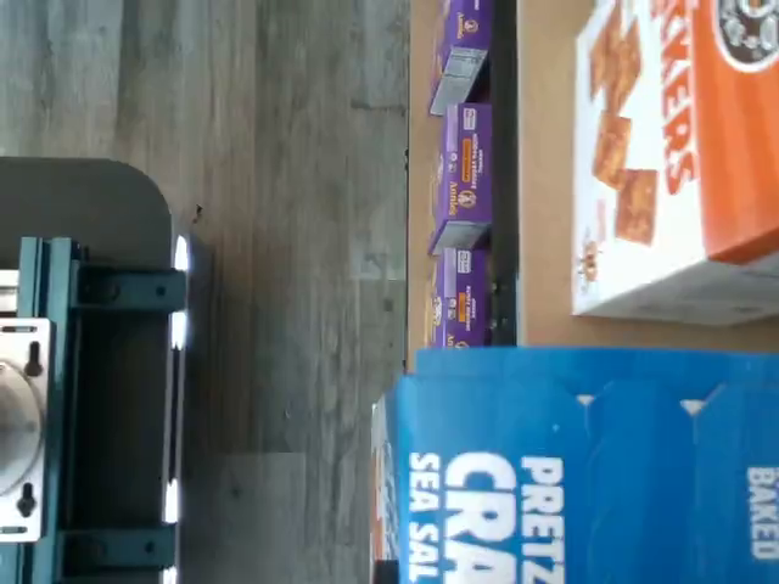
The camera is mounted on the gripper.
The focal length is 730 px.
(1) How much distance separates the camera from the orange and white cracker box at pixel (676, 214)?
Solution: approximately 23.7 cm
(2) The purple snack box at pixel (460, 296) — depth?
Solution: approximately 81.0 cm
